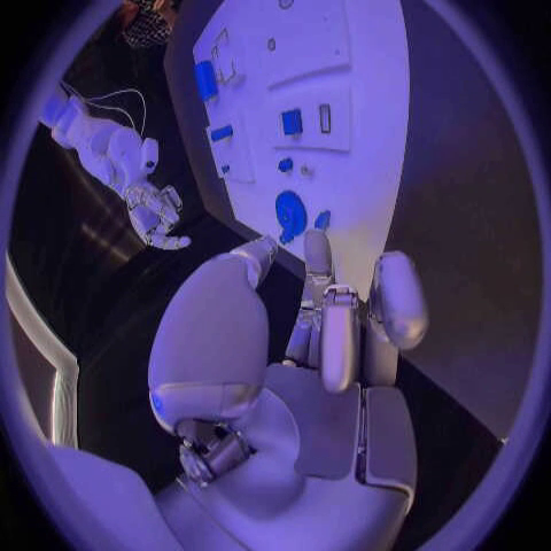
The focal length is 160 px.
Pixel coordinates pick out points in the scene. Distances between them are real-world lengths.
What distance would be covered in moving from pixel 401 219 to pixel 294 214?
147mm

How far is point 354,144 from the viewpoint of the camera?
12.2cm

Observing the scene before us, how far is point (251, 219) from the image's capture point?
1.218 feet

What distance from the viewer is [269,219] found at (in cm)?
31.6

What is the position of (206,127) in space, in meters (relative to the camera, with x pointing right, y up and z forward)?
(-0.193, 0.311, 0.310)

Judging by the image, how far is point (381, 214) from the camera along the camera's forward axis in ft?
0.465

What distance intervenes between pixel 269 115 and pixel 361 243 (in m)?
0.187

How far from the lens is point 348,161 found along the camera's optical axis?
139 millimetres

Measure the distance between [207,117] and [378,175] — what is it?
1.280 ft

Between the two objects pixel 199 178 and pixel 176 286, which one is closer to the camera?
pixel 199 178

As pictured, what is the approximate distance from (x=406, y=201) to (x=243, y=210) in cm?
35.2

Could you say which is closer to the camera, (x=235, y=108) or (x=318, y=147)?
(x=318, y=147)

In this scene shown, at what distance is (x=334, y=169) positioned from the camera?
0.156 meters

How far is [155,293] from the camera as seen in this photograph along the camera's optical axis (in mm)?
887

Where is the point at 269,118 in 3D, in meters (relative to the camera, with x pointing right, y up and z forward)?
(-0.014, 0.173, 0.172)

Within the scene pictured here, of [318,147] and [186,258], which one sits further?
[186,258]

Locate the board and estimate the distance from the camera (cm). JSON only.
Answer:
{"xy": [367, 172], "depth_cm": 12.9}

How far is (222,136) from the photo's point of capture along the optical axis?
0.713 feet
